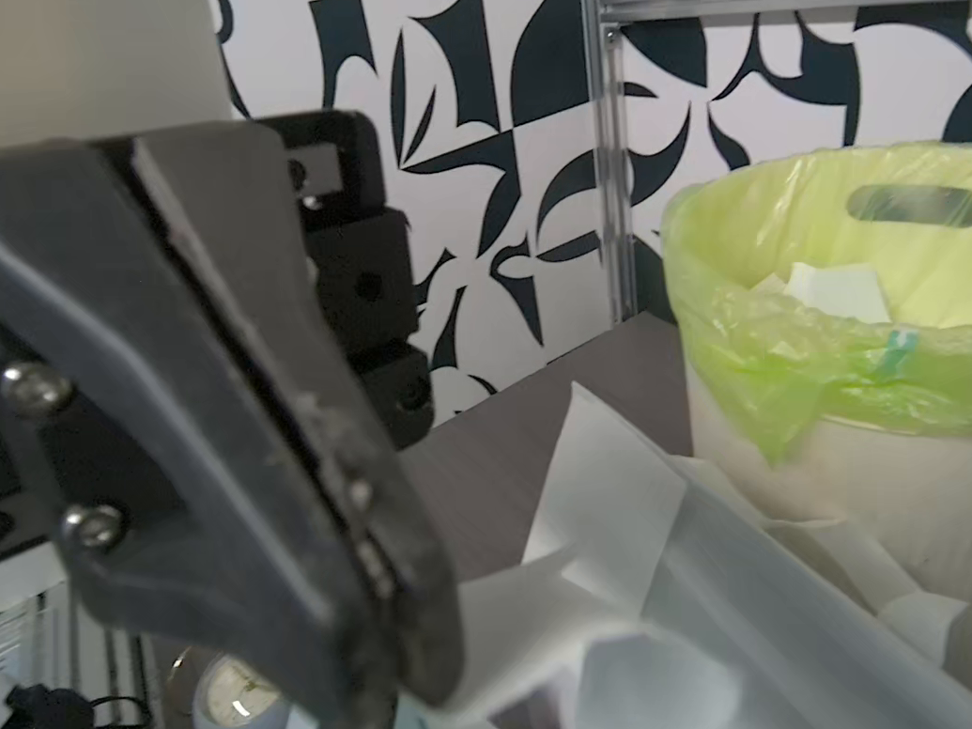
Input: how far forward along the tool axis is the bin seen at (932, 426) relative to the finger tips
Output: 17.6 cm
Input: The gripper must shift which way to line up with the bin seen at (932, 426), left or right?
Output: right
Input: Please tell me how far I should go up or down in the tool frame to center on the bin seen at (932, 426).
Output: down: 7.7 cm
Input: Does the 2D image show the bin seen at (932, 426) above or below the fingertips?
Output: above
